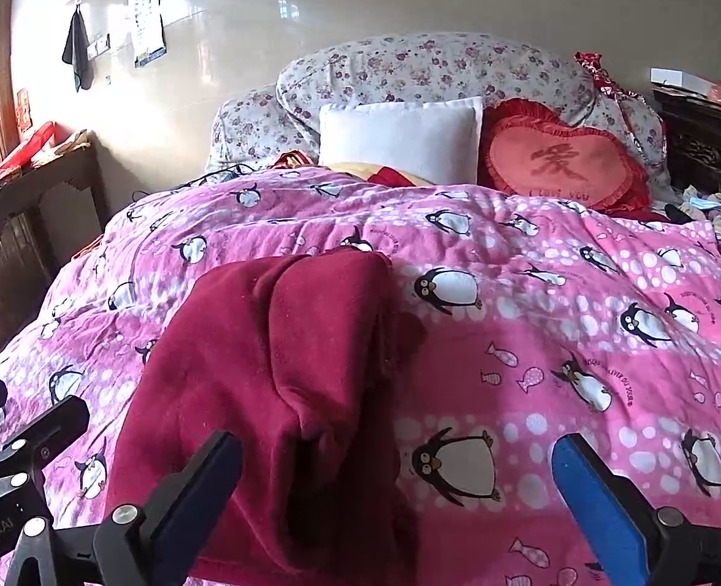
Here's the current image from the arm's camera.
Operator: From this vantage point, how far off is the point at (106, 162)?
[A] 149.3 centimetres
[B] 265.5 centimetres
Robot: [A]
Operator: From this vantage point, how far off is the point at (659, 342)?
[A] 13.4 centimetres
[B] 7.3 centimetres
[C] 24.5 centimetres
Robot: [C]
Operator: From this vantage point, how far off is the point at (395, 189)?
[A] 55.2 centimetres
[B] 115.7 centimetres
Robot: [A]
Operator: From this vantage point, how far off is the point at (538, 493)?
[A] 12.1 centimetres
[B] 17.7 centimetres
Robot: [B]
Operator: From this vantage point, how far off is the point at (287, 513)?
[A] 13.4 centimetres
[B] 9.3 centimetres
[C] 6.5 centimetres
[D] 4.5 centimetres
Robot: [A]
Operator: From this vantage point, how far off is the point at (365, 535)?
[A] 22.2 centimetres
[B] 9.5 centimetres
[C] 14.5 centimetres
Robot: [C]
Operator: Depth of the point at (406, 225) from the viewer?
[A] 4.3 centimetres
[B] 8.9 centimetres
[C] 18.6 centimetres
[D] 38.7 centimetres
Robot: [D]
